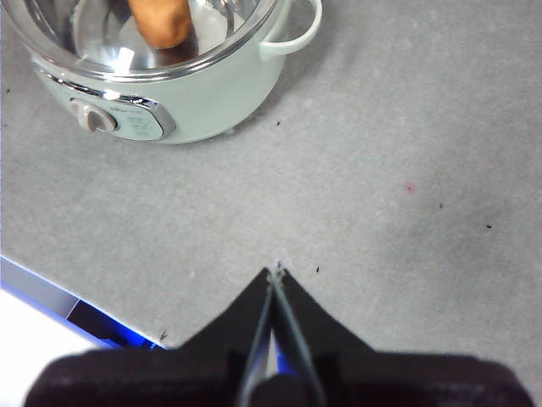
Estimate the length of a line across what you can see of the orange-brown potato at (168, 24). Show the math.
Real size ≈ 4.8 cm
Edges: (137, 24), (190, 24)
Size in pixels = 190 - 137 = 53 px
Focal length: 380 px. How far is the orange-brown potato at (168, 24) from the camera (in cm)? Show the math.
Distance = focal length · real size / size in pixels = 380 · 4.8 / 53 = 34.4 cm
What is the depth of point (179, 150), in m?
0.416
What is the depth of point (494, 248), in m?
0.399
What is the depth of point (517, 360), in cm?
37.3
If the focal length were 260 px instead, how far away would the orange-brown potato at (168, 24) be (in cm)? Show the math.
Distance = focal length · real size / size in pixels = 260 · 4.8 / 53 = 23.5 cm
